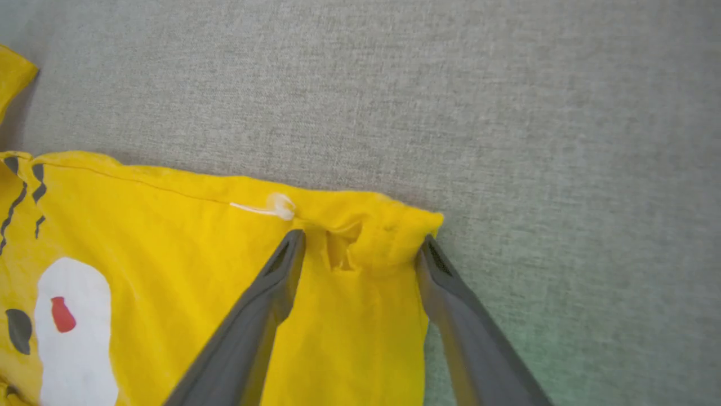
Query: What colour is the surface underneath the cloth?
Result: Grey.
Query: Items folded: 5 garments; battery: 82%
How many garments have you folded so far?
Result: 5 garments.
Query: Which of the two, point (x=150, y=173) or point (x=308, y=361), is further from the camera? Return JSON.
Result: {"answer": "point (x=150, y=173)"}
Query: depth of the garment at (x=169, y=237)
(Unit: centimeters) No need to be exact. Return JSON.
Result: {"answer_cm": 13}
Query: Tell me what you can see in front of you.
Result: A yellow cloth item, which looks like a piece of clothing, lies on a grey woven-looking surface. It has a printed design with white, red and dark patches on the left. My two dark gripper fingers are on either side of a bunched-up part near its edge.
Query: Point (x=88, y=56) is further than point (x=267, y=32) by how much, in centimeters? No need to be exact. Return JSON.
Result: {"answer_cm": 4}
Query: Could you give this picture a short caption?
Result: A gripper closes on the edge of a piece of yellow printed fabric lying on a grey surface.
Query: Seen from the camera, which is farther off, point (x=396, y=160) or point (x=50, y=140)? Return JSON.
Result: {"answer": "point (x=50, y=140)"}
